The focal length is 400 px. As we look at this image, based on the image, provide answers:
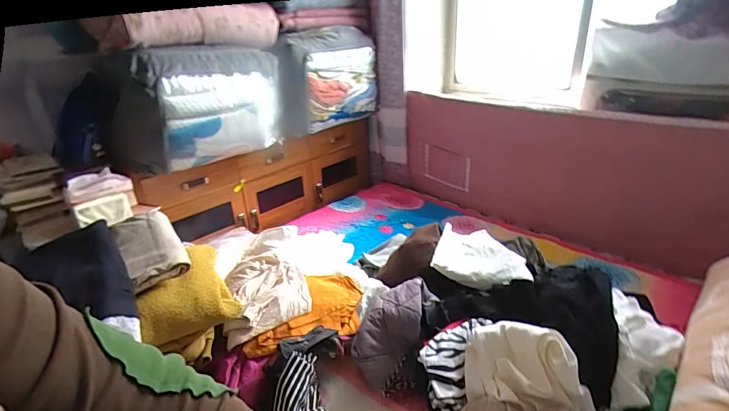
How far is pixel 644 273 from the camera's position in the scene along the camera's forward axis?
1.48m

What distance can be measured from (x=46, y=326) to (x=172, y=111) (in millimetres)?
1237

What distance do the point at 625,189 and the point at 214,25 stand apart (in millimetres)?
1701

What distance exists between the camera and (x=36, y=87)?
59.59 inches

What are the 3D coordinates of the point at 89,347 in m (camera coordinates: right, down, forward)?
(-0.174, 0.090, 0.252)

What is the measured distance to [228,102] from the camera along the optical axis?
1439 millimetres

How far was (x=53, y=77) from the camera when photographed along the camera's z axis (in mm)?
1475

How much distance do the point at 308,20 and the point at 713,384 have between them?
5.596 feet

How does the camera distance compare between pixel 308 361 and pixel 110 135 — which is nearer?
pixel 308 361

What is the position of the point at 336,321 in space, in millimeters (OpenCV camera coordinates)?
(-78, 321, 1109)

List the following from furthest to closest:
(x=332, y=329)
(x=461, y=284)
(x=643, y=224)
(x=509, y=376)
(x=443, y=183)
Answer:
(x=443, y=183) > (x=643, y=224) > (x=461, y=284) > (x=332, y=329) > (x=509, y=376)

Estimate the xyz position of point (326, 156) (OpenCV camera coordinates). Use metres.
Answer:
(-0.202, -0.258, 2.114)

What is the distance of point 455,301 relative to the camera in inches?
43.84

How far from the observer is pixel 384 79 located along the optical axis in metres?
2.09

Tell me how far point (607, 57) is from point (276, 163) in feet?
4.76

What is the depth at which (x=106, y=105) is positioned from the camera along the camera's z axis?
1.36m

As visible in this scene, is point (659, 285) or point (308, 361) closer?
point (308, 361)

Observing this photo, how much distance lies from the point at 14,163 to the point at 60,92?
29.9 centimetres

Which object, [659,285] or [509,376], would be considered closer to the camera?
[509,376]

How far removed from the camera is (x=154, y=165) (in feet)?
4.53

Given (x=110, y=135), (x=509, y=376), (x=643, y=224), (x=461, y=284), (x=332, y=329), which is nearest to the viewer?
(x=509, y=376)

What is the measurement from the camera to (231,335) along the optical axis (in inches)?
41.70

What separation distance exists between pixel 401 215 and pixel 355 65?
764 mm
